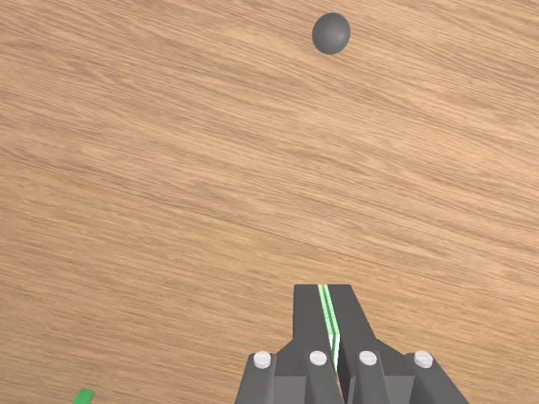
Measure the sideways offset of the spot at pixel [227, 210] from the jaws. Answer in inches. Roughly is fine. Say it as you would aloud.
left three inches
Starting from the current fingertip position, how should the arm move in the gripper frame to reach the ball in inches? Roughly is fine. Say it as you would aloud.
right two inches, then up four inches, then forward eleven inches
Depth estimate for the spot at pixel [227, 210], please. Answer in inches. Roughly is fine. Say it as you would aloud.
eighteen inches
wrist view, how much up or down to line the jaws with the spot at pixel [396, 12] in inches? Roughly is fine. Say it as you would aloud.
up five inches
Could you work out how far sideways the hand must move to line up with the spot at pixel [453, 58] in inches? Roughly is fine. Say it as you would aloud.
right seven inches
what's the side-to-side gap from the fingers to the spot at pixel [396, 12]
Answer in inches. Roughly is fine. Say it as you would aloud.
right five inches
